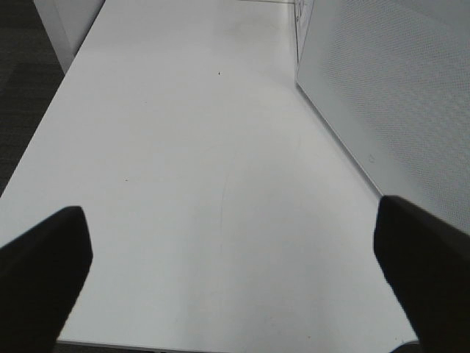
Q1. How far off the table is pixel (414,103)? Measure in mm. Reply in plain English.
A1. Its height is 134 mm.

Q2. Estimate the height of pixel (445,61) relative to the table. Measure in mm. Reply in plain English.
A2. It's 183 mm up.

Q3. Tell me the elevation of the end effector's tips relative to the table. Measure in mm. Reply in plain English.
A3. I'd estimate 245 mm.

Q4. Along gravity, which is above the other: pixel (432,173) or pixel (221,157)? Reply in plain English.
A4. It's pixel (432,173).

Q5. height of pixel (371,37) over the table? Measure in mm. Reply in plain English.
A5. Its height is 153 mm.

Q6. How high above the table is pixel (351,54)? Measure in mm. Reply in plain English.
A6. It's 121 mm up.

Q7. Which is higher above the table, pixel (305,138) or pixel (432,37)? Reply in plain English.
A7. It's pixel (432,37).

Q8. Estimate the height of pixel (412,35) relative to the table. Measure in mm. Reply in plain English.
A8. Its height is 182 mm.

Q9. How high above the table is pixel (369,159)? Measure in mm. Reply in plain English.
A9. It's 34 mm up.

